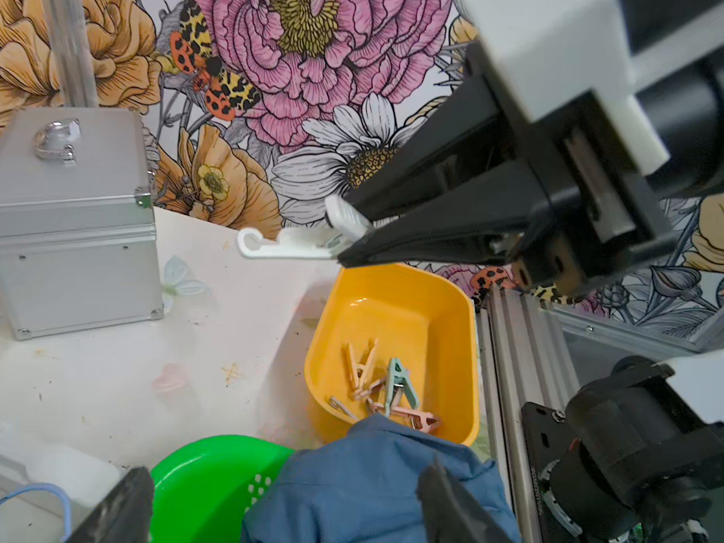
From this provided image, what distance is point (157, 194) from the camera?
68.9 centimetres

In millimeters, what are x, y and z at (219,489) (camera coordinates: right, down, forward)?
(-102, 145, 262)

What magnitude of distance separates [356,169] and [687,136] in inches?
18.66

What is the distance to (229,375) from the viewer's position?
41.8cm

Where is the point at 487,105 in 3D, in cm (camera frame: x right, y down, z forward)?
(4.4, -5.7, 15.4)

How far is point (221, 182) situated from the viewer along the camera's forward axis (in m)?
0.651

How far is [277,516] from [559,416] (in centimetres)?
36.0

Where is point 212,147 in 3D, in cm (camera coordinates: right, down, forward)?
(-25.4, -19.6, 61.8)

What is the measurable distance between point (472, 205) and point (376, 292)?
40.5 cm

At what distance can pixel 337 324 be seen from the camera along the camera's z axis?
50.3cm

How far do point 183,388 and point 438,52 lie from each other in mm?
477

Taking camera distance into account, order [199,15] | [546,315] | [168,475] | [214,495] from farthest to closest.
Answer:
[546,315]
[199,15]
[214,495]
[168,475]

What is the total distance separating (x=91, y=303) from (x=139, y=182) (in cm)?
14.3

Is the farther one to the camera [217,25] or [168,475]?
[217,25]

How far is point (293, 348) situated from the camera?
473 mm

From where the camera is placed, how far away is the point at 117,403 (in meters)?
0.358

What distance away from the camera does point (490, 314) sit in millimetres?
636

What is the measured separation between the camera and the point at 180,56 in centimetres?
54.7

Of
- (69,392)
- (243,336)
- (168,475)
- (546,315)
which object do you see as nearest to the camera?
(168,475)

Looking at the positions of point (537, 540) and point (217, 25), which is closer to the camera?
point (537, 540)

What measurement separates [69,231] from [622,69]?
42.0cm

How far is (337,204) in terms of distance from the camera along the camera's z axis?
16.1 centimetres

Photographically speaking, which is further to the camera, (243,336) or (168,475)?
(243,336)
